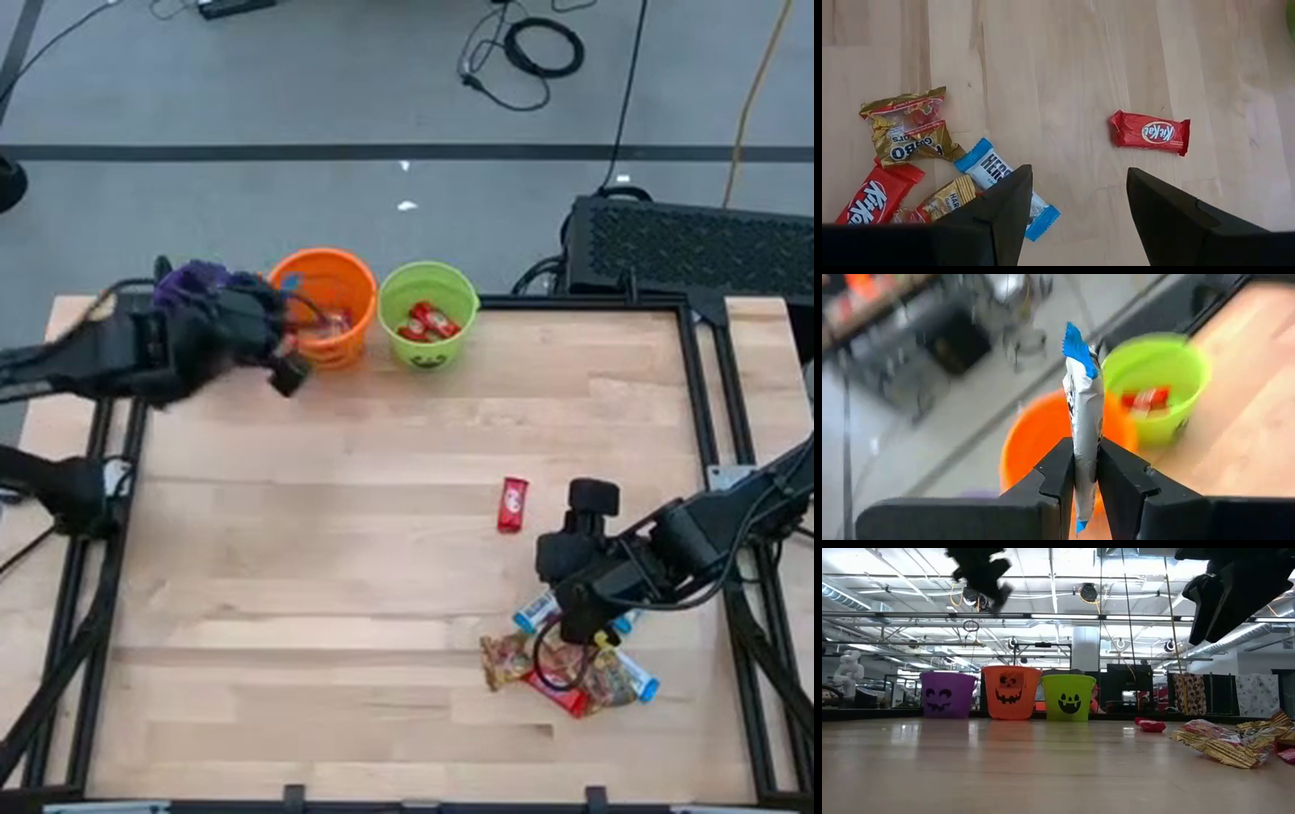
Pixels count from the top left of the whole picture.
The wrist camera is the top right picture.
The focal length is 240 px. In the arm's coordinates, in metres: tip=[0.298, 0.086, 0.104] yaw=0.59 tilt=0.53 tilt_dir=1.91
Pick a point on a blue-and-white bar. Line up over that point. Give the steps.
Blue-and-white bar: at (996, 174)
Where the gripper would land: (1054, 172)
Offset right in the image ~ -0.051 m
Offset up in the image ~ -0.001 m
Image right, in the arm's axes = (cos(yaw), sin(yaw)) = (cos(0.59), sin(0.59)) = (0.831, 0.556)
Image up, in the arm's axes = (-sin(yaw), cos(yaw)) = (-0.556, 0.831)
Move = offset right * image right + offset up * image up = -0.051 * (0.831, 0.556) + (-0.001) * (-0.556, 0.831) = (-0.042, -0.029) m
Goal = tip + move = (0.298, 0.086) + (-0.042, -0.029) = (0.256, 0.057) m
Length of the move = sqrt((-0.042)**2 + (-0.029)**2) = 0.051 m
Lined up already (within 0.02 m)? 0.051 >= 0.02, so no
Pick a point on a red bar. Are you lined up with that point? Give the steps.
Red bar: at (873, 196)
Where the gripper would land: (1054, 172)
Offset right in the image ~ -0.141 m
Offset up in the image ~ -0.017 m
Image right, in the arm's axes = (cos(yaw), sin(yaw)) = (cos(0.59), sin(0.59)) = (0.831, 0.556)
Image up, in the arm's axes = (-sin(yaw), cos(yaw)) = (-0.556, 0.831)
Move = offset right * image right + offset up * image up = -0.141 * (0.831, 0.556) + (-0.017) * (-0.556, 0.831) = (-0.108, -0.093) m
Goal = tip + move = (0.298, 0.086) + (-0.108, -0.093) = (0.190, -0.007) m
Length of the move = sqrt((-0.108)**2 + (-0.093)**2) = 0.143 m
Lined up (within 0.02 m)? 0.143 >= 0.02, so no
